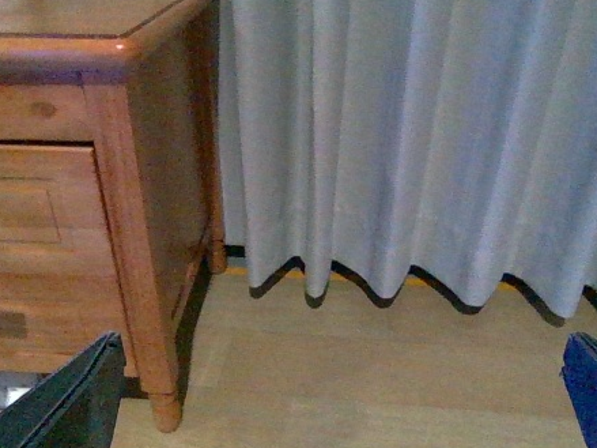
Looking at the spot at pixel (288, 23) and the spot at pixel (214, 207), the one further back is the spot at pixel (214, 207).
In camera coordinates, the spot at pixel (454, 392) has a depth of 78.7 cm.
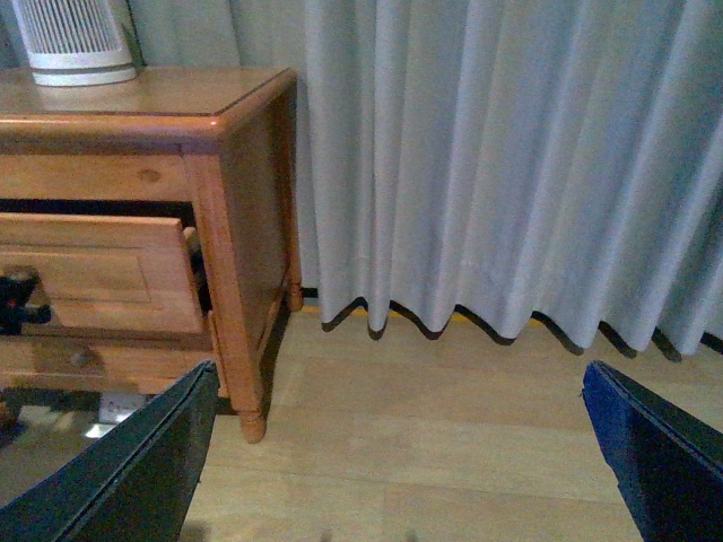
Looking at the spot at pixel (240, 483) and the spot at pixel (332, 237), the one further back is the spot at pixel (332, 237).
In camera coordinates, the spot at pixel (238, 286) has a depth of 52.7 cm.
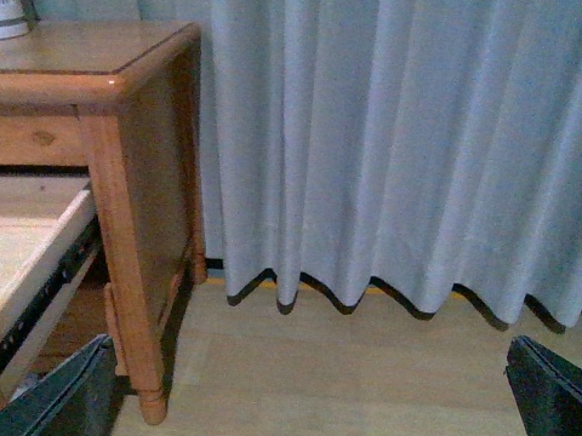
Looking at the spot at pixel (405, 240) and the spot at pixel (90, 270), the one further back is the spot at pixel (405, 240).
In camera coordinates, the spot at pixel (397, 245) has a depth of 91.2 cm.
